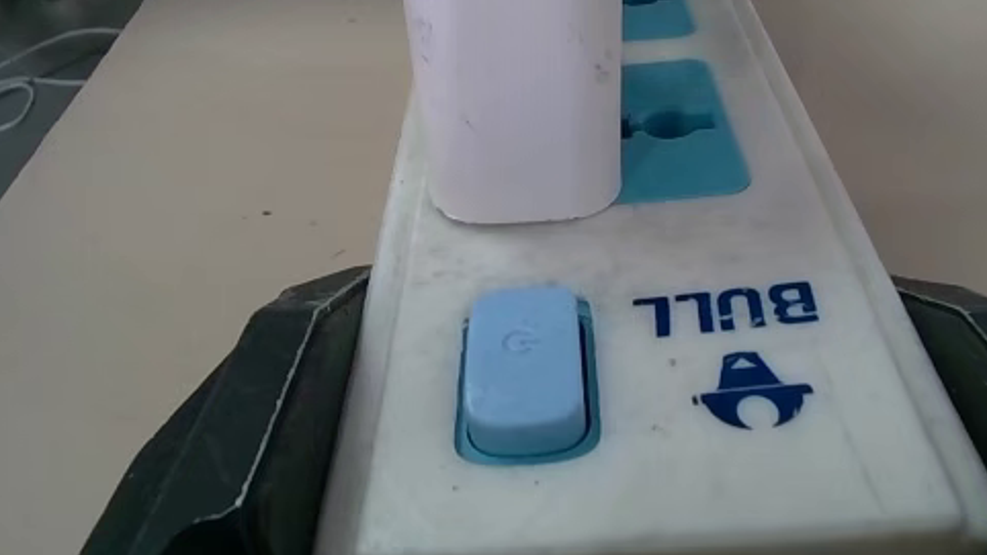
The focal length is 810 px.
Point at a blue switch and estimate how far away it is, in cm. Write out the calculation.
Pixel: (523, 367)
Edge pixels: (463, 377), (581, 369)
Apparent size = sqrt((581 - 463)**2 + (377 - 369)**2) = 118 px
Real size ~ 1.1 cm
Depth = focal length * real size / apparent size = 810 * 1.1 / 118 = 7.6 cm
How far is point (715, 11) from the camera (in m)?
0.13
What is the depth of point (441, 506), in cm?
6.5
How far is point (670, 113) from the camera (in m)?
0.11
